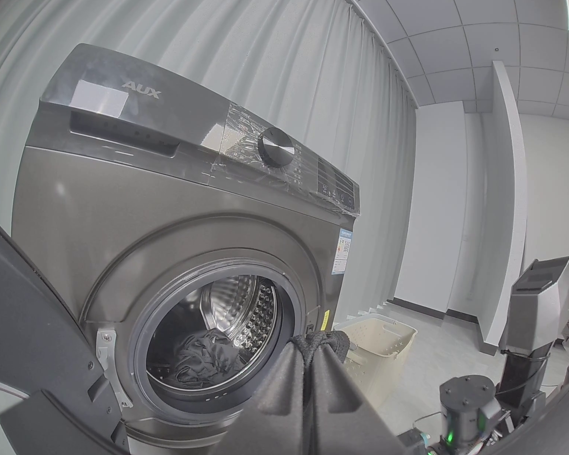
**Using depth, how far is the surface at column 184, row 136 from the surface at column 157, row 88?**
roughly 68mm

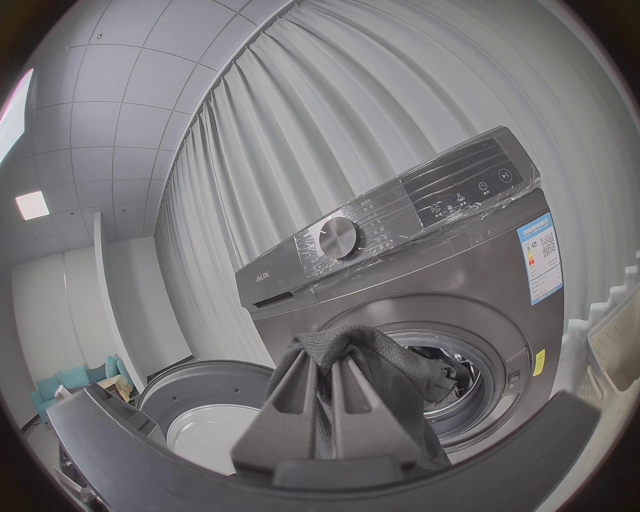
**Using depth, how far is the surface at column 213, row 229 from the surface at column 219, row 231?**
roughly 106mm

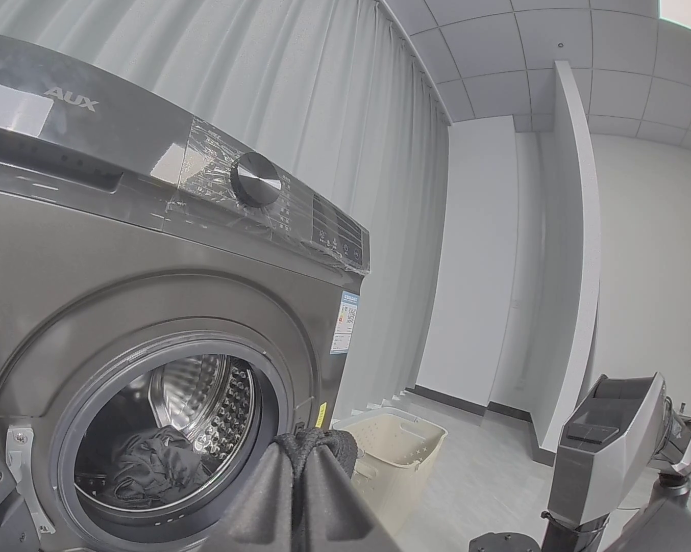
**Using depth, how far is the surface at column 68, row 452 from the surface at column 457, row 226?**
roughly 2857mm

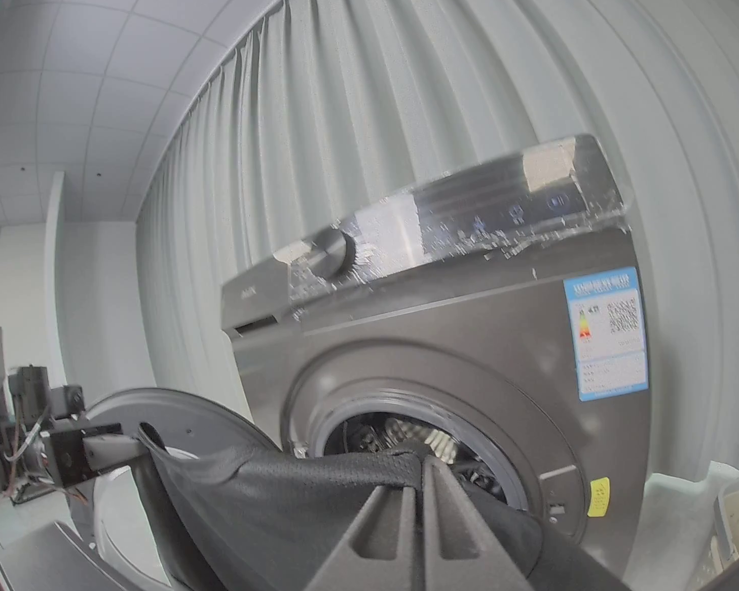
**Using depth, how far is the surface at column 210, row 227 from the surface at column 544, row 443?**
roughly 1935mm

